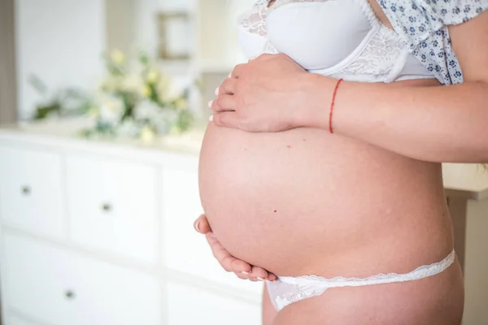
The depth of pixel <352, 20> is 38.3 in.
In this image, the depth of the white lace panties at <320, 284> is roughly 40.4 in.
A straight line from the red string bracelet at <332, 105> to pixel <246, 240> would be 8.5 in long.
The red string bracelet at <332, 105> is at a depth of 37.5 in.
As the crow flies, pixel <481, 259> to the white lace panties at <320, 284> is 17.4 in.
